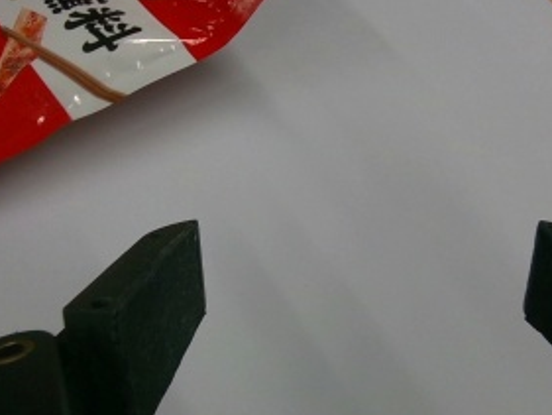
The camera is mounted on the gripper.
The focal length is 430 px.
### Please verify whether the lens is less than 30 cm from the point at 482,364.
yes

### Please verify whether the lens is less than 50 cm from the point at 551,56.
yes

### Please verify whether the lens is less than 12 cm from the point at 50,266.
no

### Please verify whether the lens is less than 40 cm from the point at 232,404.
yes

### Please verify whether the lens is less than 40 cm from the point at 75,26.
yes

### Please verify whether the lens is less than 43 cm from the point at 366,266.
yes

